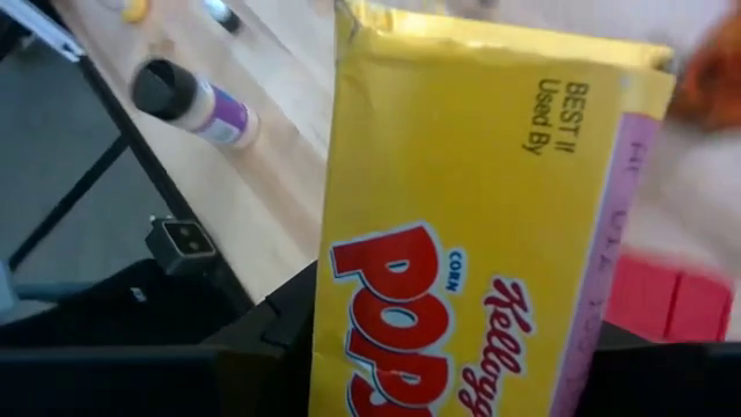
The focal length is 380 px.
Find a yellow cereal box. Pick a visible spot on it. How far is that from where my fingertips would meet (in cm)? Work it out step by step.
Where the fingertips would meet: at (405, 269), depth ≈ 10.9 cm
Yellow cereal box: at (498, 117), depth ≈ 4.6 cm
Forward = object depth − fingertip depth = 4.6 − 10.9 = -6.3 cm
Right of the fingertips ≈ 0.6 cm
Down from the fingertips ≈ -2.9 cm
Distance = √(forward² + right² + down²) = √((-6.3)² + 0.6² + (-2.9)²) = 7.0 cm
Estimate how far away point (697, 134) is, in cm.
26.9
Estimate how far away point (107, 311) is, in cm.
41.4
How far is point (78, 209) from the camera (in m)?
1.535
